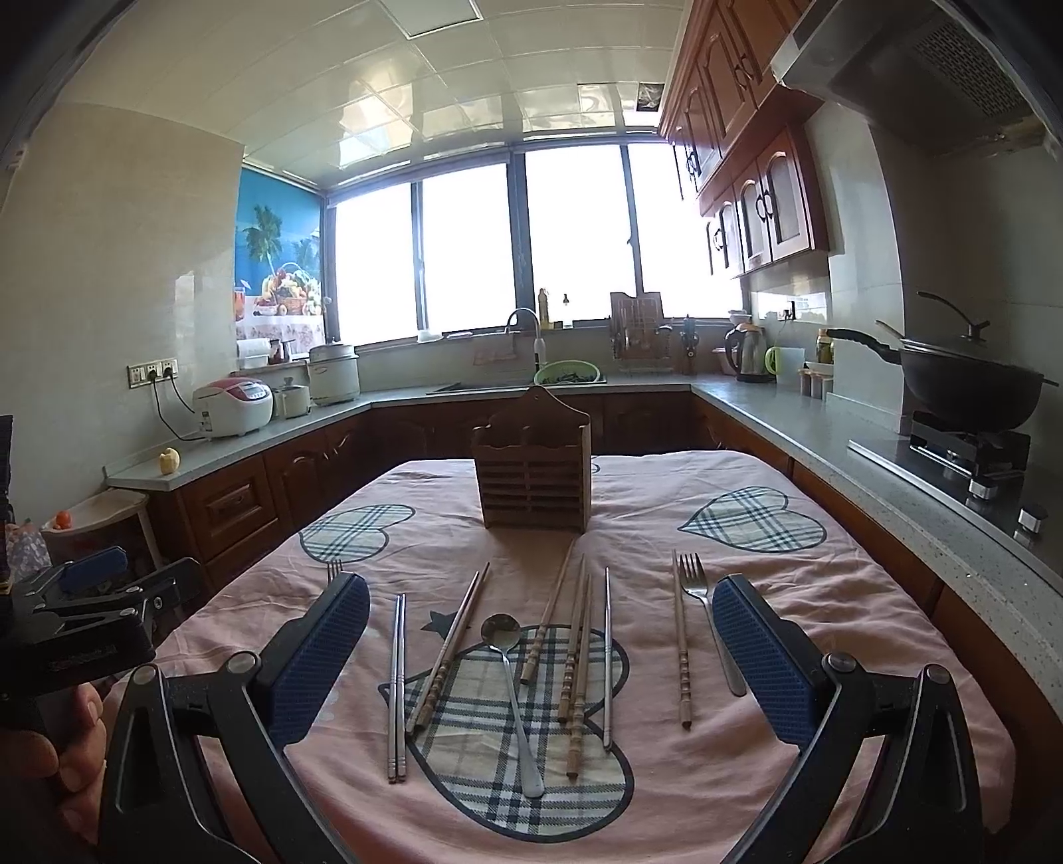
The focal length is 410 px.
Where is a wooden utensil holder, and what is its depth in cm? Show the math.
Location: (533, 451)
Opposite edges: (531, 387), (531, 526)
Span in pixels = 526 − 387 = 139 px
True span ≈ 17.9 cm
Depth = focal length × true span ÷ span in pixels = 410 × 17.9 ÷ 139 = 52.8 cm
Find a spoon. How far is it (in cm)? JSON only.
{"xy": [499, 631], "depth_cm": 31.4}
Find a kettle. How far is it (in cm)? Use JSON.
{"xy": [747, 343], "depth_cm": 142.3}
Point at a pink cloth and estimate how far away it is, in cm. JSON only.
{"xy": [703, 781], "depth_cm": 16.4}
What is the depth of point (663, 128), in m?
1.564
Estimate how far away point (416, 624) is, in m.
0.331
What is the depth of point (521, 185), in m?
1.932
